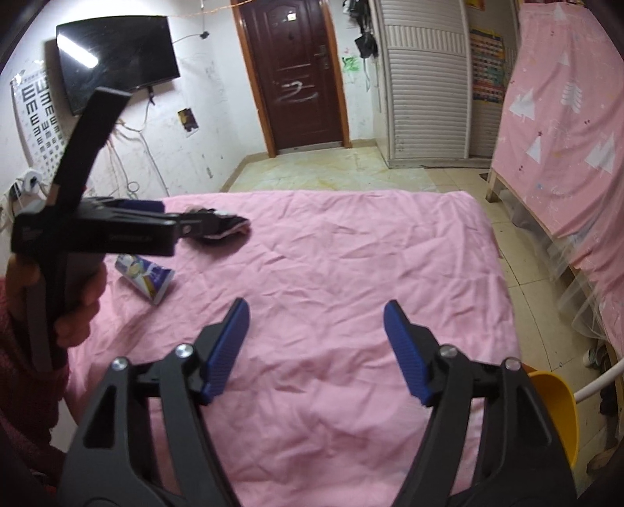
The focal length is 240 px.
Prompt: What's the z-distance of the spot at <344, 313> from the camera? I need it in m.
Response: 0.180 m.

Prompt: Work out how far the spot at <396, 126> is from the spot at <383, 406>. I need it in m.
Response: 1.967 m.

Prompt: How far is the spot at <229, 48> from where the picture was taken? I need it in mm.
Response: 1665 mm.

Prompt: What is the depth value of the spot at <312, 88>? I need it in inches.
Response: 80.0 in.

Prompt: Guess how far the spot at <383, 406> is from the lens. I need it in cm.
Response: 11.6 cm.

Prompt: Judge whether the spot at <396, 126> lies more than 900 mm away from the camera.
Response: Yes.

